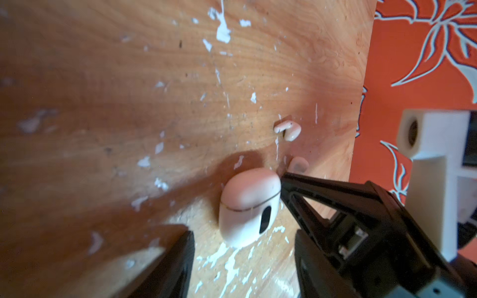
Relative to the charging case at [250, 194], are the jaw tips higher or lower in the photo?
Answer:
The jaw tips are lower in the photo.
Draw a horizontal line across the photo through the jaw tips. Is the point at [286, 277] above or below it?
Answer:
In the photo, the point at [286, 277] is below the jaw tips.
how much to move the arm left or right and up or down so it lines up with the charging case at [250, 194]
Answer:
Needs 6 millimetres to the right and 18 millimetres up to point at the charging case at [250, 194].
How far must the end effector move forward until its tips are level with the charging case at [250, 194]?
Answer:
Around 14 millimetres to go.
